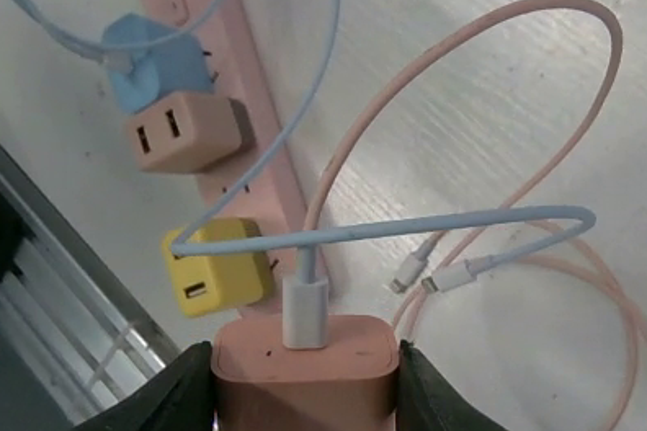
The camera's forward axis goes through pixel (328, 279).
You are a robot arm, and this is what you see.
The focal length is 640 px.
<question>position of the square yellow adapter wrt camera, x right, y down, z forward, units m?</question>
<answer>(-0.050, 0.002, 0.278)</answer>
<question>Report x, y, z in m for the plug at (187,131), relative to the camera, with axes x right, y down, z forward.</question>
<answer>(-0.061, -0.064, 0.275)</answer>
